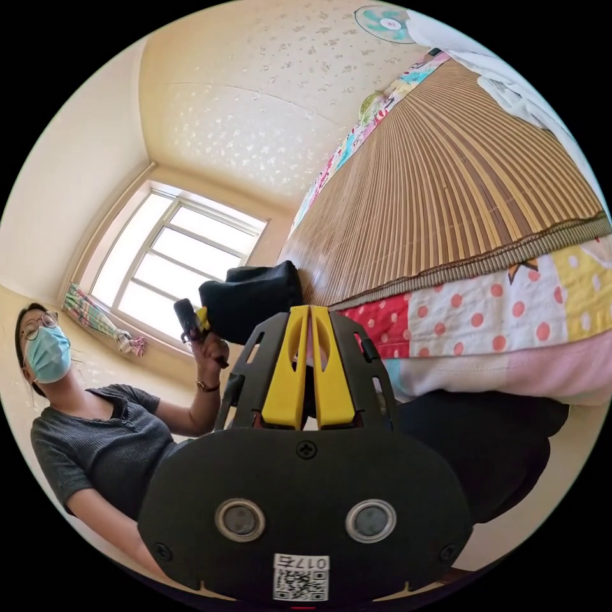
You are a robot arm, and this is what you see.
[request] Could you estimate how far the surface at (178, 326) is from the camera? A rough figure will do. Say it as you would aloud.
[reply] six feet
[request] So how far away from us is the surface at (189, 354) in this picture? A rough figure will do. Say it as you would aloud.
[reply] six feet
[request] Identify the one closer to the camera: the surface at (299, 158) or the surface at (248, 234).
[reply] the surface at (299, 158)
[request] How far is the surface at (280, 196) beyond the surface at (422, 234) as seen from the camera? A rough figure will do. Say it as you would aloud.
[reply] six feet
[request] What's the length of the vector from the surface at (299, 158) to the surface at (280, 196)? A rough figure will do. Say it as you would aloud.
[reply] two feet
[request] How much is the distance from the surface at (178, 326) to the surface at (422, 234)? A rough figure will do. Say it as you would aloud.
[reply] eight feet
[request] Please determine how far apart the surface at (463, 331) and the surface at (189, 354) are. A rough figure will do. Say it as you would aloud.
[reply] seven feet
